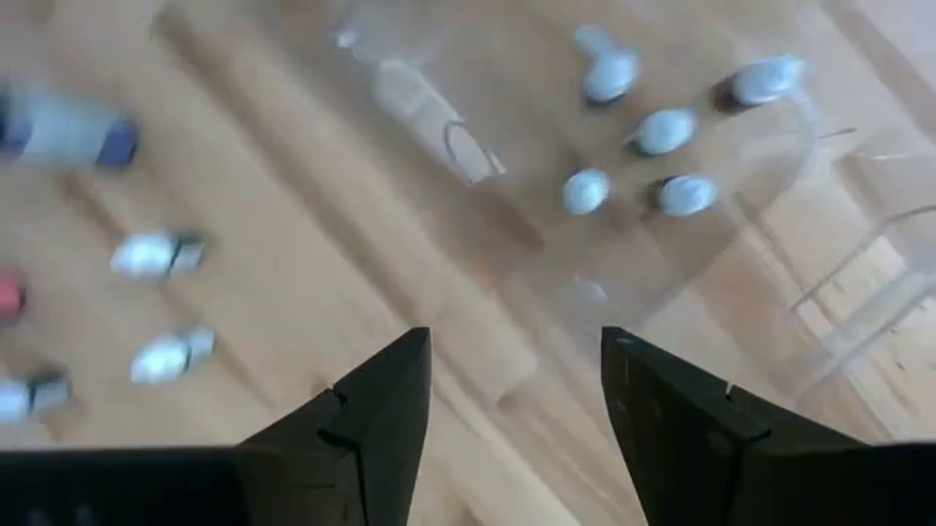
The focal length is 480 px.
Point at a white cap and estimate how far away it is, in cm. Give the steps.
Location: (587, 189)
Endpoints: (563, 191), (609, 191)
Size in the image = 609 - 563 = 46 px
Actual size ≈ 2.0 cm
Distance = focal length · actual size / size in the image = 480 · 2.0 / 46 = 20.9 cm
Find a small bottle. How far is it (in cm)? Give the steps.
Location: (177, 351)
Endpoints: (132, 367), (214, 346)
Size in the image = √((214 - 132)² + (367 - 346)²) = 85 px
Actual size ≈ 4.4 cm
Distance = focal length · actual size / size in the image = 480 · 4.4 / 85 = 24.8 cm
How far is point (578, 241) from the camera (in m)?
0.250
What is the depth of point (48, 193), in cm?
26.9
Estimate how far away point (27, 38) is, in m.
0.259
